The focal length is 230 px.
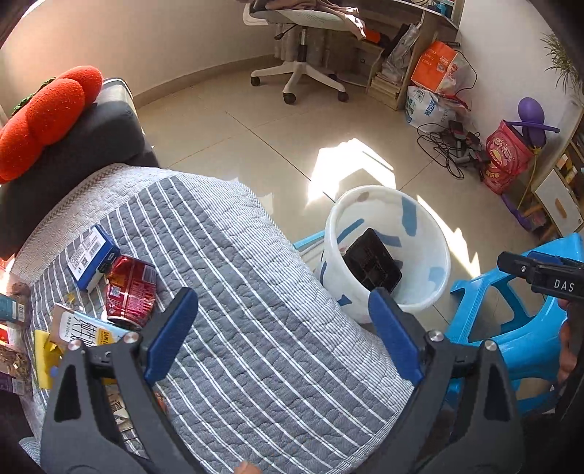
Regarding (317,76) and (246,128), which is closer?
(246,128)

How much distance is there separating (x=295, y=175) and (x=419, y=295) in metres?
0.57

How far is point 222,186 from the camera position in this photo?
1.137ft

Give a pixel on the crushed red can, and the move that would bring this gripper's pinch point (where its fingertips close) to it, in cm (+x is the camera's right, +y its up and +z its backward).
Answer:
(130, 291), offset (-18.1, -4.0, -8.6)

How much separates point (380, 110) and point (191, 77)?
1.20m

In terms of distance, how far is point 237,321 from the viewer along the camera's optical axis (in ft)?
0.78

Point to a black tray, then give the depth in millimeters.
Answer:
(372, 263), 359 millimeters

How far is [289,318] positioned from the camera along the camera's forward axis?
24.2 centimetres

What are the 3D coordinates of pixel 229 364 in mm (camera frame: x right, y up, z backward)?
(-59, -151, -213)

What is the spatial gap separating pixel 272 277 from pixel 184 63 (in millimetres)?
1498

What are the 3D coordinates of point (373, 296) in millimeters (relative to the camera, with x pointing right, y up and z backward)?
(46, -34, -102)

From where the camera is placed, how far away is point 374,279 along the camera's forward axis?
357 mm

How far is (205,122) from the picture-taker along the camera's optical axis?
2.992ft

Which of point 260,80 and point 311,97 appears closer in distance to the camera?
point 311,97

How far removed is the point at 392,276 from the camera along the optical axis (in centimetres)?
36.0

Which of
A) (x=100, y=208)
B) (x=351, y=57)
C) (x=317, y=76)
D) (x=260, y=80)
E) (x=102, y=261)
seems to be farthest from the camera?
(x=351, y=57)

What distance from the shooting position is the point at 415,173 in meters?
0.79

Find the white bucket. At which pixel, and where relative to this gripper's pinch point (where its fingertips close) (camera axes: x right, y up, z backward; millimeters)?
[434,233], offset (229, 29, -151)

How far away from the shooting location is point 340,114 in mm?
990

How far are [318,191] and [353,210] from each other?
39.8cm

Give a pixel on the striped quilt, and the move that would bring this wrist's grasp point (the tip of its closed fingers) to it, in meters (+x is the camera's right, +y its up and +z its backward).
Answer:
(255, 291), offset (-0.031, -0.038, -0.125)
